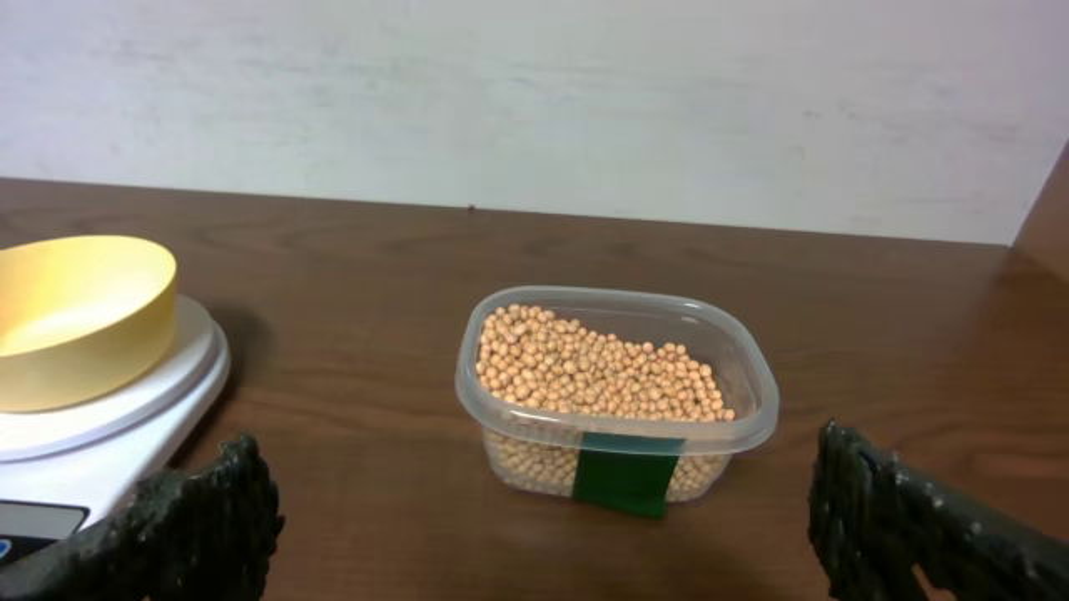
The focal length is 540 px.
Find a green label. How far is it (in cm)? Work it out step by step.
Location: (627, 471)
Edge pixels: (576, 460), (669, 479)
Span in the image = √((669 - 576)² + (479 - 460)²) = 95 px
Physical span ≈ 4.7 cm
Distance = focal length × physical span / span in the image = 540 × 4.7 / 95 = 26.7 cm
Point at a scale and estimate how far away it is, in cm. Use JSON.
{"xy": [144, 401], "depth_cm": 28.0}
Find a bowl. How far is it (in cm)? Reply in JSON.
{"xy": [75, 318], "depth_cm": 32.3}
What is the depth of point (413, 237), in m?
0.54
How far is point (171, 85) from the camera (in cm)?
54.4
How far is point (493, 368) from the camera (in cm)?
26.8
